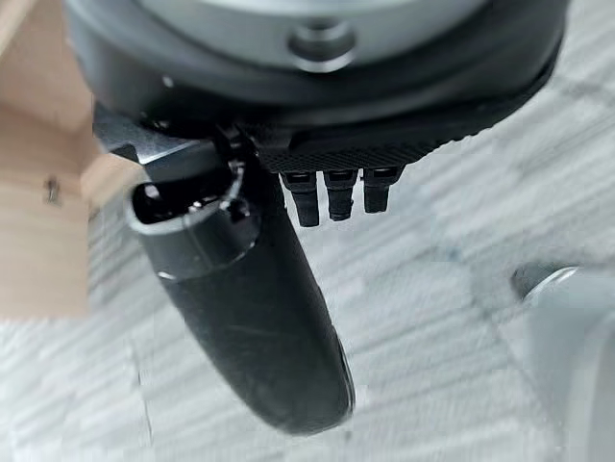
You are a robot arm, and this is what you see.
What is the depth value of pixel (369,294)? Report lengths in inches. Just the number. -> 24.0
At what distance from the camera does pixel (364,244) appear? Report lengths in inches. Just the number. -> 25.0
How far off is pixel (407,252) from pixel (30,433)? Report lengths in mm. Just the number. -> 1579
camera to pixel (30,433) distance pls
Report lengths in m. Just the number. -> 1.133
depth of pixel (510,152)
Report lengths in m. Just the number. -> 0.541
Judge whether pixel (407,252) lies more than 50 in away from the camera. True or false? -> false
